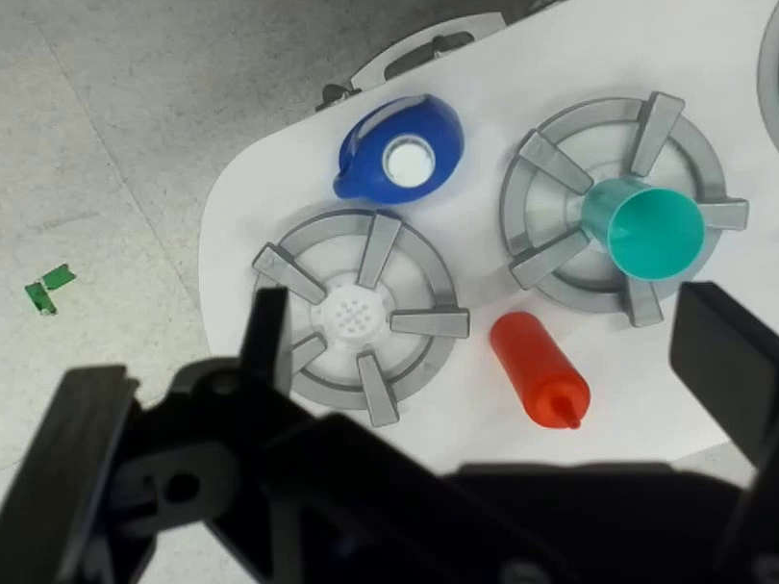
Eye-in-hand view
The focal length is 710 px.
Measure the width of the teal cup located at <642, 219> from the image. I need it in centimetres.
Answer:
Approx. 6.9 centimetres
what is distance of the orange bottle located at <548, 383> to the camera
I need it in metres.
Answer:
Approx. 0.367 metres
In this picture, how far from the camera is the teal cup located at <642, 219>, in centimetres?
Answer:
Approx. 38.6 centimetres
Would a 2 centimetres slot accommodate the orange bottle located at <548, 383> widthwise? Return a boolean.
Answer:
False
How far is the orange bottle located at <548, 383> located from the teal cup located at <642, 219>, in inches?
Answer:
Approx. 4.1 inches
